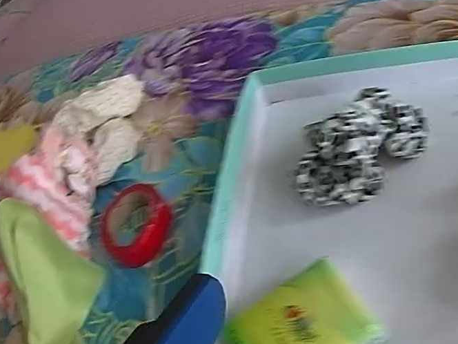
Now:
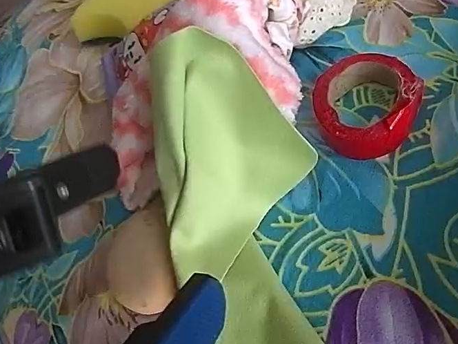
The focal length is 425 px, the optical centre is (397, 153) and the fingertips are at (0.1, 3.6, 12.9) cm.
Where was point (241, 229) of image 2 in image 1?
[70, 328]
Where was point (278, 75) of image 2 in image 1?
[66, 219]
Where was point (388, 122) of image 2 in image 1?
[140, 239]
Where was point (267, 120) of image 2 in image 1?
[65, 252]
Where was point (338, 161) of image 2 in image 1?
[123, 270]
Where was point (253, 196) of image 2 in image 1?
[74, 304]
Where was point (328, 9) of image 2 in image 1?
[115, 150]
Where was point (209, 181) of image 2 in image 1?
[42, 298]
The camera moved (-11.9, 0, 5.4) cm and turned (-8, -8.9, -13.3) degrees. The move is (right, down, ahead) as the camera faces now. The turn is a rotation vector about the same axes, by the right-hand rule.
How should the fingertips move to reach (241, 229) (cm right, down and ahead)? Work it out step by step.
In image 1: (70, 328)
Lens distortion: too large to triangulate
Estimated depth ≈ 17.8 cm
Right of the camera ≈ -6.9 cm
Down from the camera ≈ 3.4 cm
Offset = (right, down, depth) − fingertips = (-6.9, 3.4, 17.8) − (0.1, 3.6, 12.9) = (-7.0, -0.2, 4.9) cm
If I closed now, would that point be between the fingertips? no
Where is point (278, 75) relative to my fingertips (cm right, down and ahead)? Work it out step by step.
In image 1: (66, 219)
Lens distortion: too large to triangulate
Estimated depth ≈ 17.5 cm
Right of the camera ≈ -5.1 cm
Down from the camera ≈ -3.3 cm
Offset = (right, down, depth) − fingertips = (-5.1, -3.3, 17.5) − (0.1, 3.6, 12.9) = (-5.2, -6.9, 4.6) cm
If I closed now, would that point be between the fingertips? no
